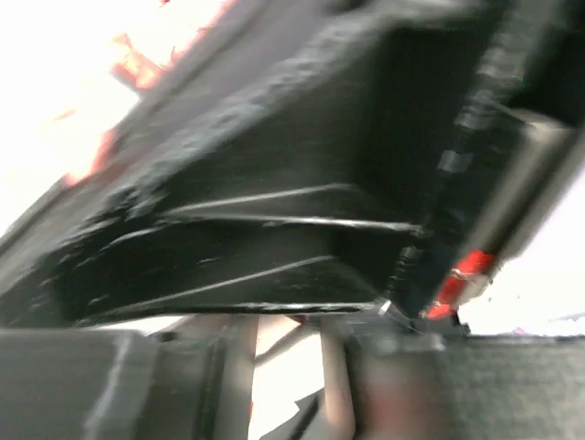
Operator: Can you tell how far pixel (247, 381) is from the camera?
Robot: Close to 92 millimetres.
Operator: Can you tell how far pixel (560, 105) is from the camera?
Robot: Close to 63 millimetres.
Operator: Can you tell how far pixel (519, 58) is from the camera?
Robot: Close to 61 millimetres.
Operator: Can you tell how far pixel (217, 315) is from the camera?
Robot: Close to 85 millimetres.
